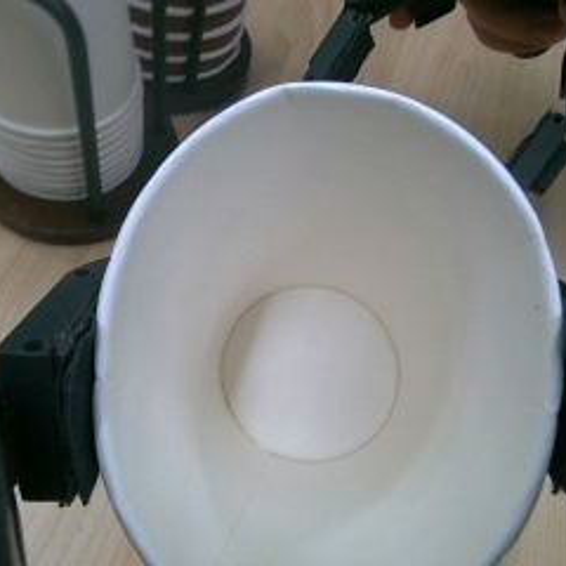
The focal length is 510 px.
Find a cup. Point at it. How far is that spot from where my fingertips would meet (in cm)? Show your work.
Where the fingertips would meet: at (295, 292), depth ≈ 11.2 cm
Cup: at (317, 352), depth ≈ 12.7 cm
Ahead = object depth − fingertip depth = 12.7 − 11.2 = 1.5 cm
Right of the fingertips ≈ 0.7 cm
Down from the fingertips ≈ 1.5 cm
Straight-line distance = √(ahead² + right² + down²) = √(1.5² + 0.7² + 1.5²) = 2.2 cm
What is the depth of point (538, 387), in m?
0.076
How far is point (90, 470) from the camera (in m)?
0.074
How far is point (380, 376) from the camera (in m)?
0.119
